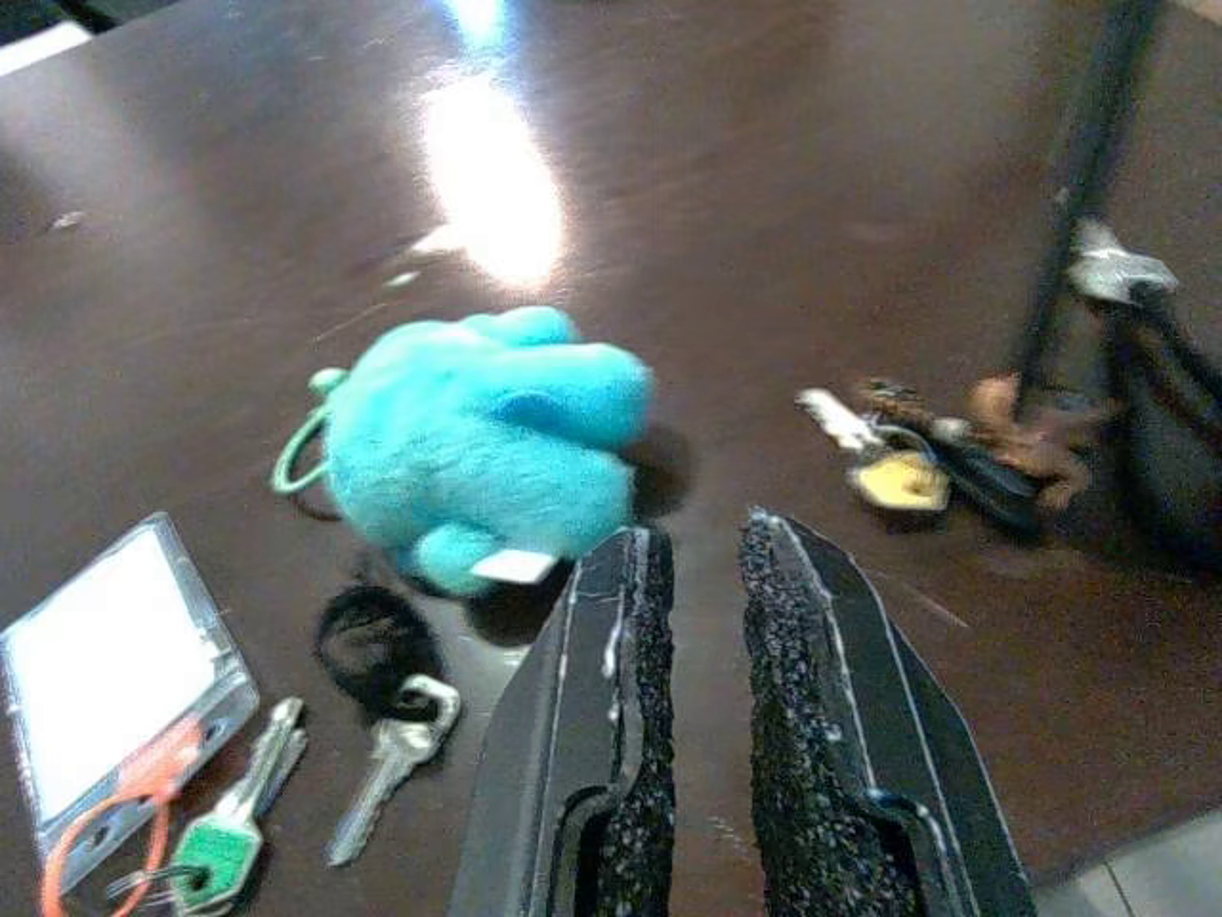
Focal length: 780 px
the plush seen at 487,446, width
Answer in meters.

Roughly 0.090 m.

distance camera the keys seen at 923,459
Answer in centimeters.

Approximately 20.2 cm.

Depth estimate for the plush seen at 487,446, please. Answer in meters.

About 0.197 m from the camera.

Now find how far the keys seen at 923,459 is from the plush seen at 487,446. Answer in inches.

4.4 in or so.

